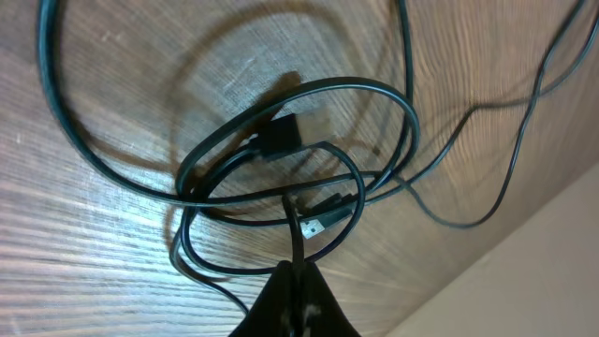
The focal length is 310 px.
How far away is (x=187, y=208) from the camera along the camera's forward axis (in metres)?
0.125

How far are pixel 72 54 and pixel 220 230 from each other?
95 mm

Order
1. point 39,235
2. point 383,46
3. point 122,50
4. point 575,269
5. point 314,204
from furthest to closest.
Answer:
point 575,269 → point 314,204 → point 383,46 → point 39,235 → point 122,50

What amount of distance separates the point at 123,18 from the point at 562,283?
0.656m

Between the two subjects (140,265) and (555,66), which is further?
(555,66)

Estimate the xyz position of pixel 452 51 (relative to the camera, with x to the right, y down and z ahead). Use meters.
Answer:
(0.075, -0.058, 0.148)

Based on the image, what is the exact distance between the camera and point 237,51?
0.319ft

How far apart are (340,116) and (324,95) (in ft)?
0.055

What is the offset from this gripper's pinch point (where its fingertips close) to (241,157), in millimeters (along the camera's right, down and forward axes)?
(-22, -38, 23)

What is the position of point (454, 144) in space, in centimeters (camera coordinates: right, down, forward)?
(10.9, -1.8, 21.4)

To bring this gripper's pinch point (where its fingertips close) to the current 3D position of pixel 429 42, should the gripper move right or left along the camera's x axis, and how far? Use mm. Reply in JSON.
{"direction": "right", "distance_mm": 60}

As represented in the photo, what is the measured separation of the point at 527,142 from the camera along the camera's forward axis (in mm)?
286

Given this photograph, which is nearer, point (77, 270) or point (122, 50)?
point (122, 50)

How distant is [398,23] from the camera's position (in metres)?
0.122

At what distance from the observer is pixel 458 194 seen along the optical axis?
28.1cm

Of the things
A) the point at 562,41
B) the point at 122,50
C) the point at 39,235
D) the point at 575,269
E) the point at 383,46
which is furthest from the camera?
the point at 575,269

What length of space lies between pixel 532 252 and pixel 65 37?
2.166ft

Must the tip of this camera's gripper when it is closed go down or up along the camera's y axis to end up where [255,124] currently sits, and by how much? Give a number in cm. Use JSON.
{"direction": "up", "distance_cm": 5.1}

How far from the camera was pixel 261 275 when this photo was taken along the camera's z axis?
0.194 metres

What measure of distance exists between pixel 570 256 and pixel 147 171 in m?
0.639

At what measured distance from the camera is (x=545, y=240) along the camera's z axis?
513mm

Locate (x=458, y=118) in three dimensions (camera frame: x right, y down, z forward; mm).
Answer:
(101, -33, 193)

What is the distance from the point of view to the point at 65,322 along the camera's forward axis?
0.136 meters

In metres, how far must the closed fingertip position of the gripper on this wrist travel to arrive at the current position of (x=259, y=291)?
0.126

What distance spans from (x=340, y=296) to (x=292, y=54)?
0.257 metres

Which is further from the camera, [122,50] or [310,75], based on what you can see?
[310,75]

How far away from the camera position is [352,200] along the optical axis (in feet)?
0.513
